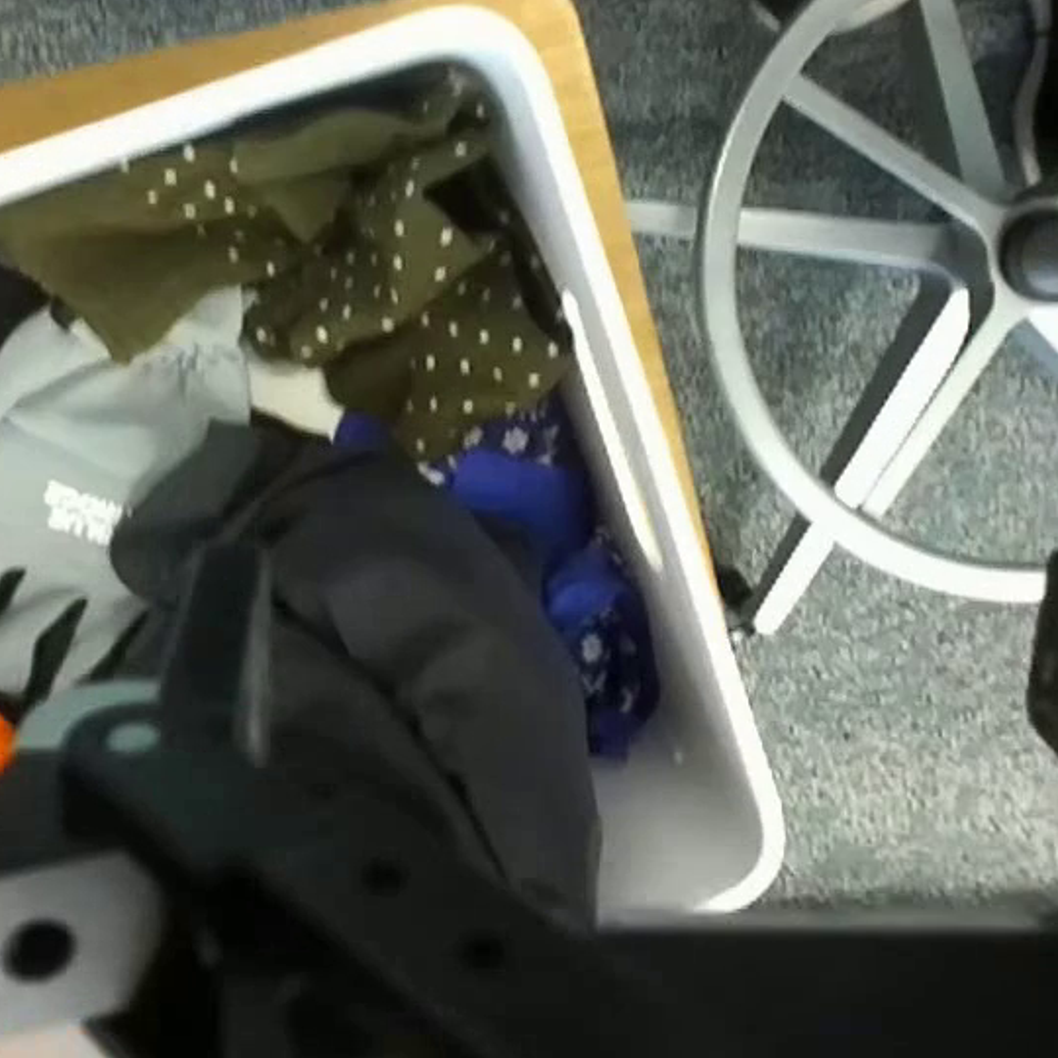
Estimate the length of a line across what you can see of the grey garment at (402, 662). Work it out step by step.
Physical size ≈ 18.8 cm
Opposite edges: (167, 475), (596, 816)
Size in pixels = √((596 - 167)² + (816 - 475)²) = 548 px
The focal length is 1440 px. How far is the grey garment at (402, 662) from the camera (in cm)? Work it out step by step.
Distance from the camera = focal length · physical size / size in pixels = 1440 · 18.8 / 548 = 49.4 cm
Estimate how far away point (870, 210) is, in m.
1.197
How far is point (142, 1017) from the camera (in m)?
0.114
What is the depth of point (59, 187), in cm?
47.7
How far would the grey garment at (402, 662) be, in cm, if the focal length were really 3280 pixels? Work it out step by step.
Distance from the camera = focal length · physical size / size in pixels = 3280 · 18.8 / 548 = 112.5 cm
